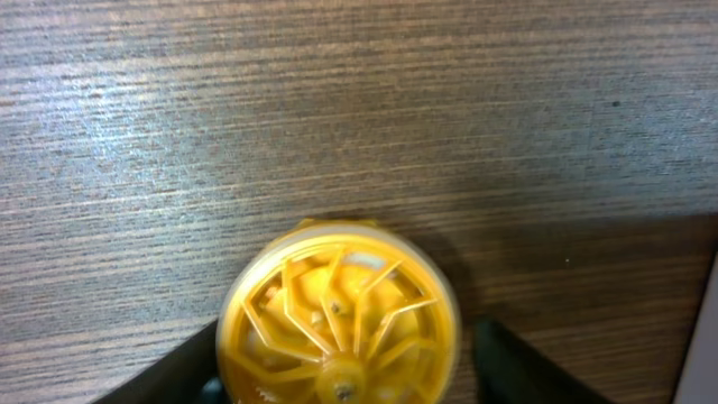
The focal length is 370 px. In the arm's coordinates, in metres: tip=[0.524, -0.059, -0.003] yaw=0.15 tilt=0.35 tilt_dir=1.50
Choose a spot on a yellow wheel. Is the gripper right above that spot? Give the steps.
Yellow wheel: pixel (336, 297)
Where the gripper would land: (355, 332)
Error right in the image ≈ -0.005 m
Error up in the image ≈ 0.015 m
Image right, in the arm's axes = (cos(yaw), sin(yaw)) = (cos(0.15), sin(0.15)) = (0.989, 0.149)
Image up, in the arm's axes = (-sin(yaw), cos(yaw)) = (-0.149, 0.989)
Move = error right × image right + error up × image up = -0.005 × (0.989, 0.149) + 0.015 × (-0.149, 0.989) = (-0.007, 0.014) m
New position = tip + move = (0.524, -0.059) + (-0.007, 0.014) = (0.517, -0.045) m
Distance to move = √((-0.007)² + 0.014²) = 0.016 m
Lined up (within 0.02 m)? 0.016 < 0.02, so yes
